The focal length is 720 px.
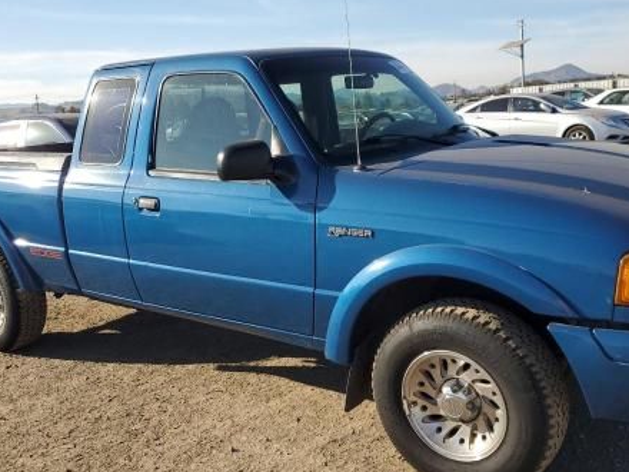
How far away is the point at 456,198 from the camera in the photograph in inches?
117

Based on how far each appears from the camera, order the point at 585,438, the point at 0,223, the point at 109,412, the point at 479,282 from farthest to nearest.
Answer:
the point at 0,223 → the point at 109,412 → the point at 585,438 → the point at 479,282

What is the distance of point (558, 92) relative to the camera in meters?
25.2

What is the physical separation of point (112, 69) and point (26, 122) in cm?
556

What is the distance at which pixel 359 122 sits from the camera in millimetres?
3805

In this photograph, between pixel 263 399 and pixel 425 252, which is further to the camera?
pixel 263 399

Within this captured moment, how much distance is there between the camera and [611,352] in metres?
2.65

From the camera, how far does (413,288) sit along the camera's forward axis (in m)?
3.28

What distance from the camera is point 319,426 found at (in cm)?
381

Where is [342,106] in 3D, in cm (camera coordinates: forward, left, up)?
(388, -15, 69)

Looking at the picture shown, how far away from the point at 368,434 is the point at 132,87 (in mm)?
2384

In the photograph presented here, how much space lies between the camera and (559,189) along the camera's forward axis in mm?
2944

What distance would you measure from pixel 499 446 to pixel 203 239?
1.78 metres

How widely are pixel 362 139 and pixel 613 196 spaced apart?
1319 millimetres

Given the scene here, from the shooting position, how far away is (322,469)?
133 inches

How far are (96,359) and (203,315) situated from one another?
4.86 ft

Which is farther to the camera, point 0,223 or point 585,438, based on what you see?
point 0,223

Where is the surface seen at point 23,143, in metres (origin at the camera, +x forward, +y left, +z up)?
(9.31, 3.68, 1.17)

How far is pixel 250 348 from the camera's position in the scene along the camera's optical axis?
504 centimetres

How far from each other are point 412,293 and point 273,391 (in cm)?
136

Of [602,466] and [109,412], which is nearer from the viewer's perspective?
[602,466]

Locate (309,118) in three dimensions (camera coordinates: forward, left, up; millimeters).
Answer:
(3693, 24, 600)

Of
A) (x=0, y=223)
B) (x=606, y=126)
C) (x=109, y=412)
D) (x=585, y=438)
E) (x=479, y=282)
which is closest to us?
(x=479, y=282)
